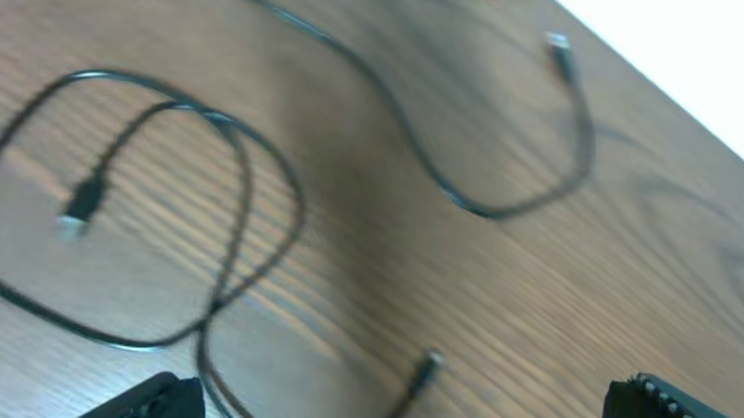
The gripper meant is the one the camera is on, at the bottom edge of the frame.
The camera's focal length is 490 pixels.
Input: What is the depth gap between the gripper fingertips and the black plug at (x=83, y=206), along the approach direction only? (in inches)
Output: around 7.5 inches
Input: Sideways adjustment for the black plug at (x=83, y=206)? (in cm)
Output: left: 19.1 centimetres
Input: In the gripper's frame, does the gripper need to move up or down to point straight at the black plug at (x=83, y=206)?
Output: down
